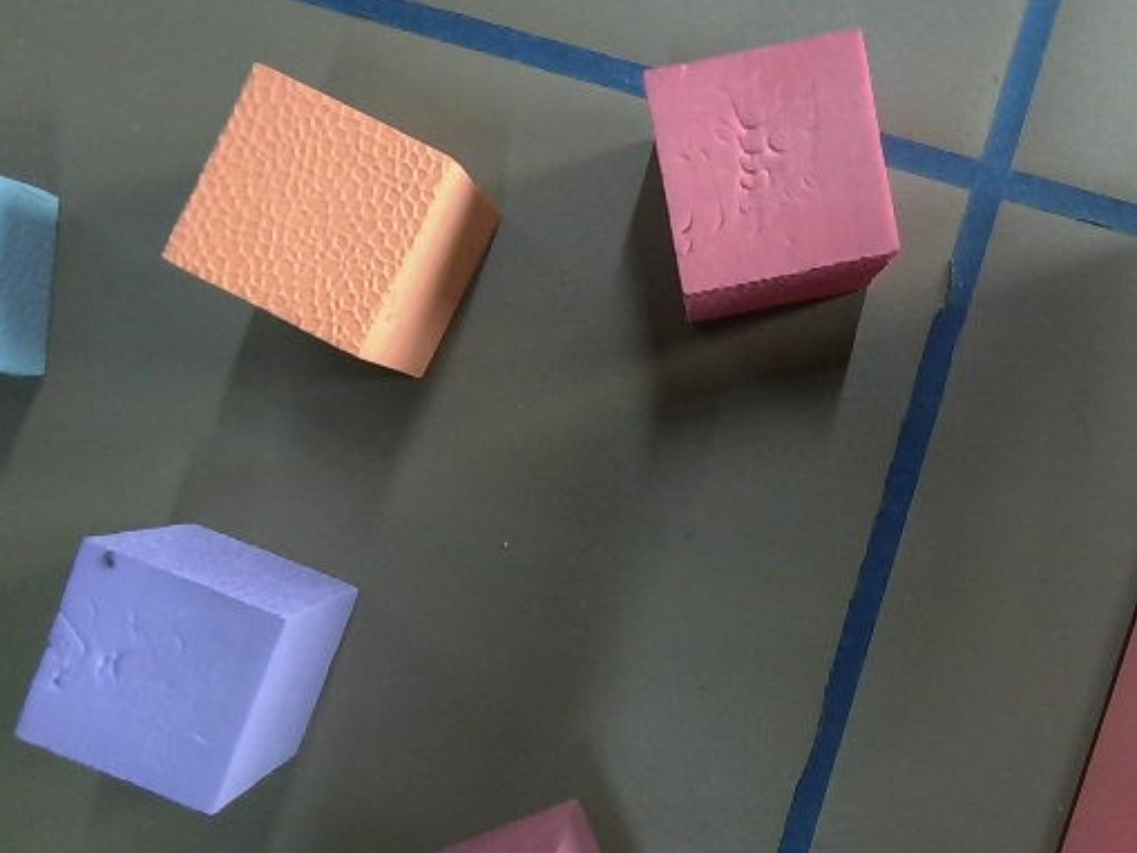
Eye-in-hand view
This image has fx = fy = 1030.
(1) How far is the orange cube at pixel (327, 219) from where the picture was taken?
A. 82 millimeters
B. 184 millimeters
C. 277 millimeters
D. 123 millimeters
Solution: C. 277 millimeters
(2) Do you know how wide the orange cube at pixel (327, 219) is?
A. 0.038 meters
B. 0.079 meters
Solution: B. 0.079 meters
